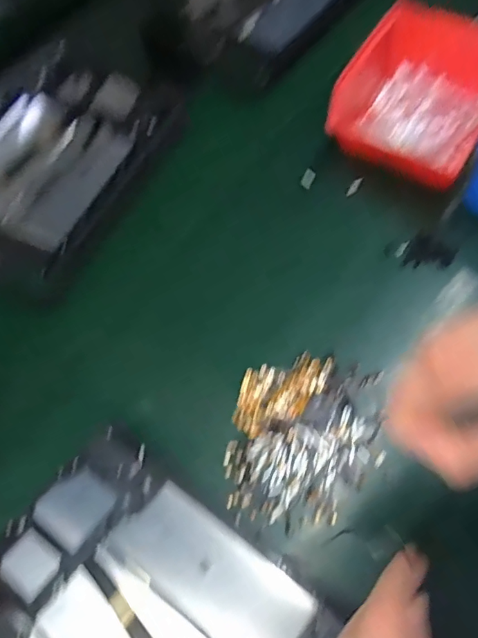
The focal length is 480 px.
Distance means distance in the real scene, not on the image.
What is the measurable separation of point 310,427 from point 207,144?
0.942ft

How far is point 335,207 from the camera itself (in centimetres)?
47.0

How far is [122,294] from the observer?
1.605ft

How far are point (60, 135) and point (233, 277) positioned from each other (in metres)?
0.196

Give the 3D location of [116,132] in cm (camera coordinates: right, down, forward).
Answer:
(-10.6, -16.2, 50.3)

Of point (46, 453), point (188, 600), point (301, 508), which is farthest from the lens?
point (46, 453)

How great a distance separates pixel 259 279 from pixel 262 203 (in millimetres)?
72

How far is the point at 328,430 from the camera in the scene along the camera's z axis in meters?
0.340

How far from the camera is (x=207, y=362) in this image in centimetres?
50.6

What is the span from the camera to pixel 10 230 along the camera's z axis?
0.457m

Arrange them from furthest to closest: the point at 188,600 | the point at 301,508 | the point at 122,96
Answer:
the point at 122,96 > the point at 301,508 > the point at 188,600

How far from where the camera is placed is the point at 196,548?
0.961ft

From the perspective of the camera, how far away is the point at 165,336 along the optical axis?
50.0 centimetres

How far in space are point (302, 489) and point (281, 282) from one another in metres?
0.237

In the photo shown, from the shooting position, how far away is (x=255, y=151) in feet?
1.584

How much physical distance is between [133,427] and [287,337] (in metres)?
0.208

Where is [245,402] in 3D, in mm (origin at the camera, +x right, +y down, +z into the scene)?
(6, 65, 362)

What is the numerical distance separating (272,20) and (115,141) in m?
0.210

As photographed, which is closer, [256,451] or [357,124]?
[256,451]

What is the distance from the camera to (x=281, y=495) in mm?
322

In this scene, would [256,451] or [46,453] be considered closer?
[256,451]

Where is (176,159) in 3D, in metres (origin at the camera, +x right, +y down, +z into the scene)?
(-0.052, -0.138, 0.487)

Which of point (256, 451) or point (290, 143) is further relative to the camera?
point (290, 143)
